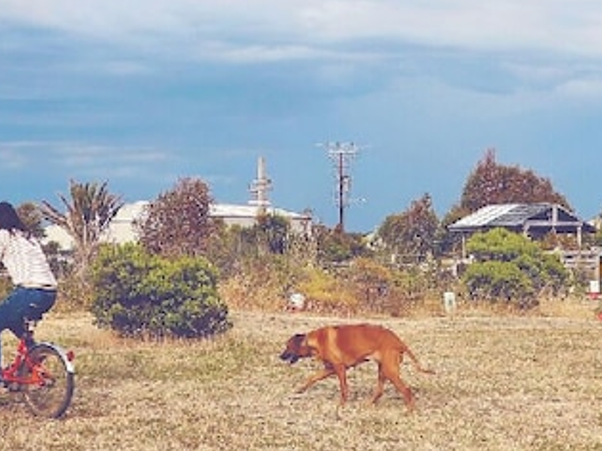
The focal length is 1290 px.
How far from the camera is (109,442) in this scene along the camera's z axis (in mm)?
11407

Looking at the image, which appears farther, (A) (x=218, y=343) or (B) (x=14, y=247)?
(A) (x=218, y=343)

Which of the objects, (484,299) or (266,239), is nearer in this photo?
(484,299)

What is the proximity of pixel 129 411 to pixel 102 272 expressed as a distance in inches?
271

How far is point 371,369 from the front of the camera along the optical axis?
1625 centimetres

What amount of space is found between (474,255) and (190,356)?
15458 millimetres

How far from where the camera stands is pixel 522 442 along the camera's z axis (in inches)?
435

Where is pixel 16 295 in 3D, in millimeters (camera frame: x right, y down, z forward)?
(-2634, 639, 12580)

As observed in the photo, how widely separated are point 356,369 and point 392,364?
3189 mm

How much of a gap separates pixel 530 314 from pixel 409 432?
58.8 feet

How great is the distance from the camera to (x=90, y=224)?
32413 mm

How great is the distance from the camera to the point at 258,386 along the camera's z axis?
576 inches

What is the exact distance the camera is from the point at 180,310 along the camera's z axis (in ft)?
63.7

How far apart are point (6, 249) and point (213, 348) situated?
252 inches

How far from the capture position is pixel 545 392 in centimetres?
1399

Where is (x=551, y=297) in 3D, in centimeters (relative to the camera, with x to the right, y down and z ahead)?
(615, 178, 3148)

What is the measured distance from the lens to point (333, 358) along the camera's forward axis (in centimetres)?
1323

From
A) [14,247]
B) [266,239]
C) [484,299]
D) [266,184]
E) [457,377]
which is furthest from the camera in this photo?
[266,184]

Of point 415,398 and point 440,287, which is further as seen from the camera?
point 440,287

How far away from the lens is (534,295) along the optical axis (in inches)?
1193

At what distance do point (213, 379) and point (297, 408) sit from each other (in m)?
2.49

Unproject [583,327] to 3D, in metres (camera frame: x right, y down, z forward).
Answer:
(5.21, 1.90, 23.59)

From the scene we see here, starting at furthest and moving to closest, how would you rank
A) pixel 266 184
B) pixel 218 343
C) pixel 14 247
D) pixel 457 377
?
pixel 266 184 > pixel 218 343 > pixel 457 377 > pixel 14 247
